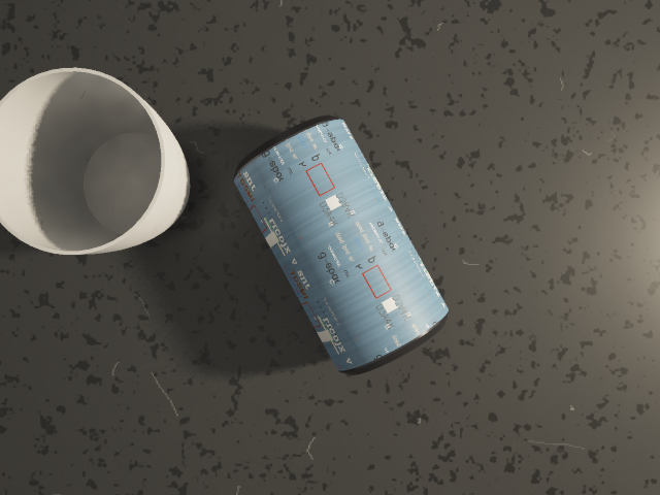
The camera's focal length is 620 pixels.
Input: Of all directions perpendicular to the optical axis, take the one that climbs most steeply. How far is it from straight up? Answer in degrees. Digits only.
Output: 89
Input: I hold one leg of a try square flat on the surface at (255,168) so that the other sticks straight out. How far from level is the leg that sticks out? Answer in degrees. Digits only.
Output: 55
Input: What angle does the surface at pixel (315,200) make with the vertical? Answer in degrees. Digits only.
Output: 88
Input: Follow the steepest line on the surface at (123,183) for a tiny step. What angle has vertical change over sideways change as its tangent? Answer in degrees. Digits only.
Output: 0
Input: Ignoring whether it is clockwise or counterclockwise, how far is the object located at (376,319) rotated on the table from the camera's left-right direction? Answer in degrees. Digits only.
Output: 61
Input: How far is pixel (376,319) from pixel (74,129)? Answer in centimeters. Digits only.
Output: 19
